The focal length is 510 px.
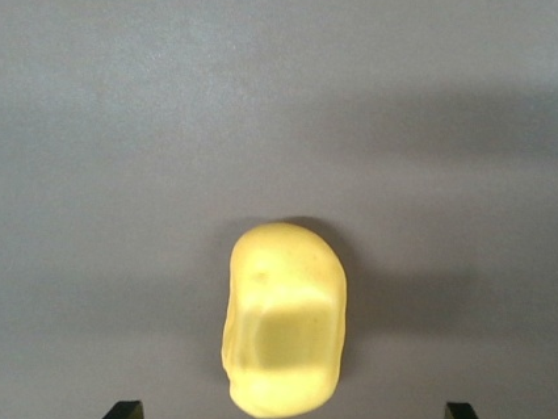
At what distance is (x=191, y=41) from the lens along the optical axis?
24.1 centimetres

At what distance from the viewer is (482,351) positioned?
246 mm

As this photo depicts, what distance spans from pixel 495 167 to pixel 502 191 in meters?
0.012

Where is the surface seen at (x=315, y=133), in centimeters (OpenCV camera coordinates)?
(1.8, -3.5, 24.0)

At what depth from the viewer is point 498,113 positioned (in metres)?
0.224

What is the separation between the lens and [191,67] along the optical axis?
24.3 centimetres

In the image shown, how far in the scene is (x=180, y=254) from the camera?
0.860 ft

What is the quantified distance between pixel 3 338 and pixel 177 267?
110 millimetres

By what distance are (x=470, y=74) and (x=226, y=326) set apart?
0.516 feet

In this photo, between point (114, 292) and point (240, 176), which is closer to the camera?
point (240, 176)

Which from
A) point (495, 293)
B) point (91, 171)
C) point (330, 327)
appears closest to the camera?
point (330, 327)

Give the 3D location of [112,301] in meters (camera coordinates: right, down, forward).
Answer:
(-0.087, 0.049, 0.273)

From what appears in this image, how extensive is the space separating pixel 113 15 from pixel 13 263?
0.137 metres

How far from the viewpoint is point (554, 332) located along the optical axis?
0.780 feet

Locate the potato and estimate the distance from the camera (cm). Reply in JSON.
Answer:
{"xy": [285, 321], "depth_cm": 21.7}

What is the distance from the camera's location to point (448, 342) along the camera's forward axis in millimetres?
248

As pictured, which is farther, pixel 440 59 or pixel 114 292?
pixel 114 292

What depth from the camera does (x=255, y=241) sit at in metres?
0.220
